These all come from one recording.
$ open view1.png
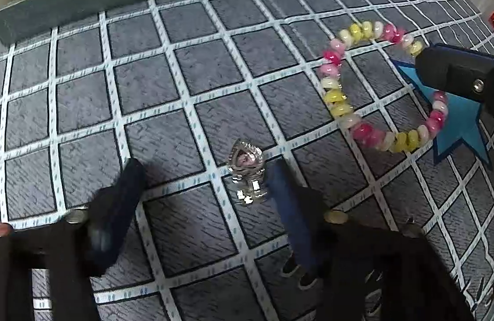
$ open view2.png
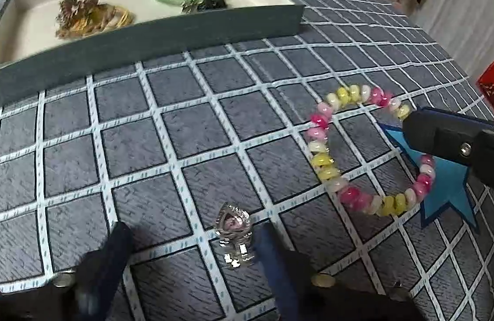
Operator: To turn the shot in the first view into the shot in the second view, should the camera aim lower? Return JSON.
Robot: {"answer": "no"}
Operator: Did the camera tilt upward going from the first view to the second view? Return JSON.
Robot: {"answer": "yes"}
